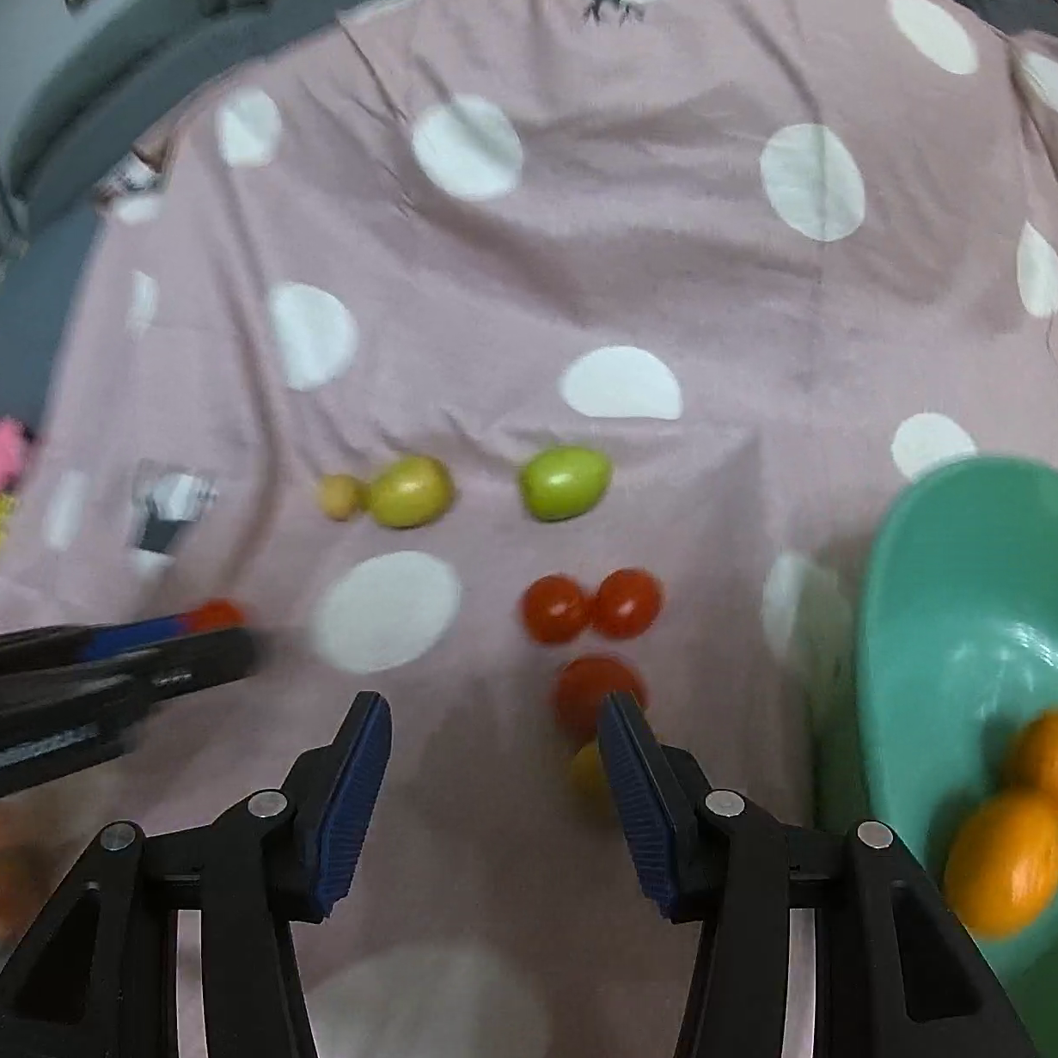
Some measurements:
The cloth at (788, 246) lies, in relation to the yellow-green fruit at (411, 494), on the right side of it in the image.
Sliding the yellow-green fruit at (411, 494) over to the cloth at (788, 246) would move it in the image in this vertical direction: up.
